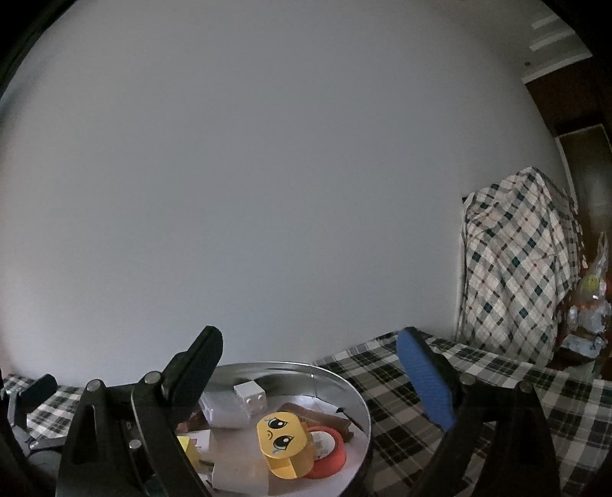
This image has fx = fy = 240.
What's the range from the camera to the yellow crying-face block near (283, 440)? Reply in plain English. The z-distance from the camera to the yellow crying-face block near (283, 440) is 13.9 cm.
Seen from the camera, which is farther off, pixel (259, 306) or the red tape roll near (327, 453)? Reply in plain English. Between pixel (259, 306) and the red tape roll near (327, 453), the object deeper in the scene is pixel (259, 306).
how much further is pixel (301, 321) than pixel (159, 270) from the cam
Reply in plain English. The offset in depth of pixel (301, 321) relative to pixel (159, 270) is 7.2 cm.
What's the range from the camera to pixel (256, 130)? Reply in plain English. From the viewpoint of this photo, pixel (256, 130) is 36.5 cm away.
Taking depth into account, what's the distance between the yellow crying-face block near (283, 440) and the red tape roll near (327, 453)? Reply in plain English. The Euclidean distance from the yellow crying-face block near (283, 440) to the red tape roll near (327, 453) measures 4.3 cm.
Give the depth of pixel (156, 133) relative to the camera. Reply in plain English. Pixel (156, 133) sits 31.1 cm from the camera.
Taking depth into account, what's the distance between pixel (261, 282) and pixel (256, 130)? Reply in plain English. The real-world distance between pixel (261, 282) and pixel (256, 130) is approximately 26.9 cm.
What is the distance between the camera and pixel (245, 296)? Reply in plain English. The distance from the camera to pixel (245, 296) is 36.8 cm.
